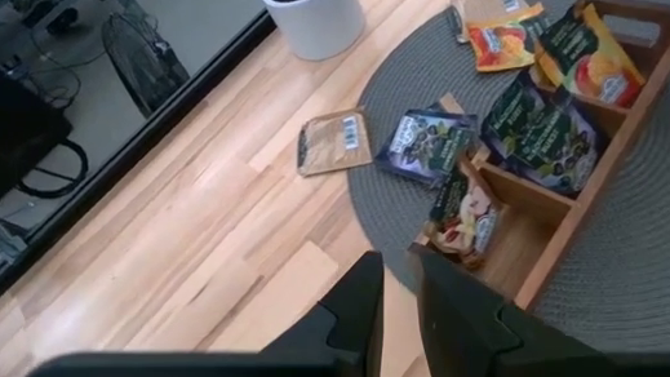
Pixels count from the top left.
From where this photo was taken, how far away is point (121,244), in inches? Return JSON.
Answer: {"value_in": 17.5}
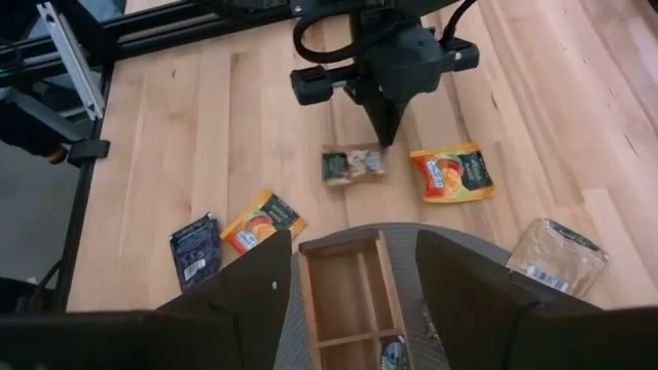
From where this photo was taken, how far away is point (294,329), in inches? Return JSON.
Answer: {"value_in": 12.7}
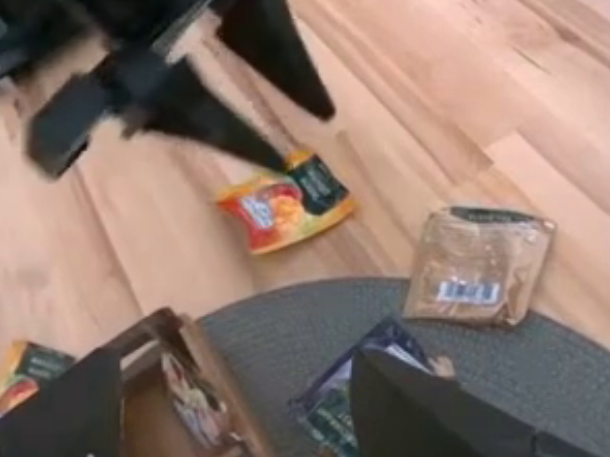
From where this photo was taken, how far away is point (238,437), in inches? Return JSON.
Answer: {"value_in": 12.3}
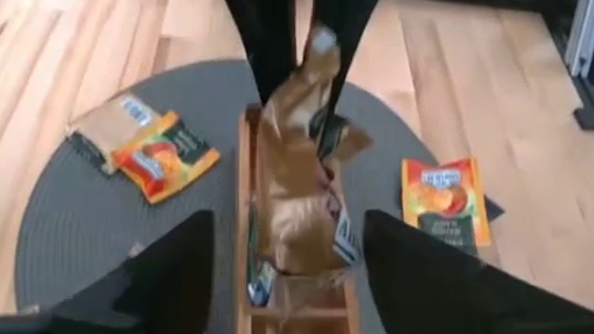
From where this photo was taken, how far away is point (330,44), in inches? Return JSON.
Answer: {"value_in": 4.1}
